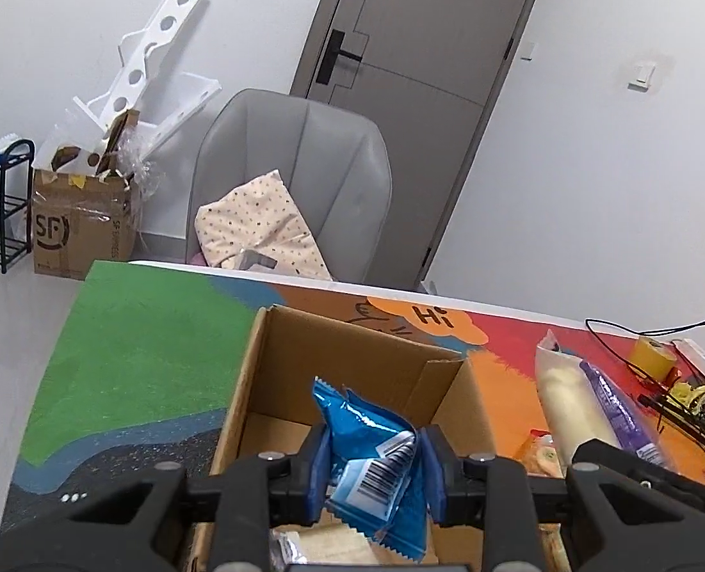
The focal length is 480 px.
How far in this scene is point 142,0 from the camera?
145.5 cm

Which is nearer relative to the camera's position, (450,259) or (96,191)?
(96,191)

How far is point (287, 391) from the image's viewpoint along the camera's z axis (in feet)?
1.140

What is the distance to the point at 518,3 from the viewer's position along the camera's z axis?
176.3 centimetres

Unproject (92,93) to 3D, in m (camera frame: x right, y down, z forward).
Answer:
(-1.030, -0.779, 1.575)

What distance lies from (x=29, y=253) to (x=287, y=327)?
1886 mm

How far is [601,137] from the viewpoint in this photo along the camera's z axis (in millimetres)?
1332

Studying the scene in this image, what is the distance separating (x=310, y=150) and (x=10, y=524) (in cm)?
102.8

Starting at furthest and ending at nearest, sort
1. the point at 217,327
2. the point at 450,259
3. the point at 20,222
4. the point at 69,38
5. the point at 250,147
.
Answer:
the point at 450,259 > the point at 20,222 > the point at 69,38 > the point at 250,147 > the point at 217,327

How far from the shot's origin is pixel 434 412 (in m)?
0.355

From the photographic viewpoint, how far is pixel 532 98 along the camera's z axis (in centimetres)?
171.2

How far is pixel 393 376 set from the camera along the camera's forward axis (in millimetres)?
343

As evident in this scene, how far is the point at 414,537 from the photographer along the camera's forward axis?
0.130 meters

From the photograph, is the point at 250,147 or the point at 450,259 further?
the point at 450,259

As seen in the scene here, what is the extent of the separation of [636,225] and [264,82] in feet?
4.702

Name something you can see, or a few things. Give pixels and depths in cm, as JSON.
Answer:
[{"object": "open cardboard box", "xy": [332, 343], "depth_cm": 33.2}, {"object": "SF carton", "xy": [75, 228], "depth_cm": 151.0}, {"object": "yellow tape roll", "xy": [655, 356], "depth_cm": 64.1}, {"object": "pale wrapped snack", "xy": [319, 544], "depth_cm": 23.9}, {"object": "blue snack packet", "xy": [373, 458], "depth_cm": 13.3}, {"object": "grey chair", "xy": [293, 183], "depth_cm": 113.3}]

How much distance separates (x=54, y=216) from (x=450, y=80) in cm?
167.2

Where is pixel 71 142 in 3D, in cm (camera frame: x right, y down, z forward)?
(-99.4, -52.4, 142.2)
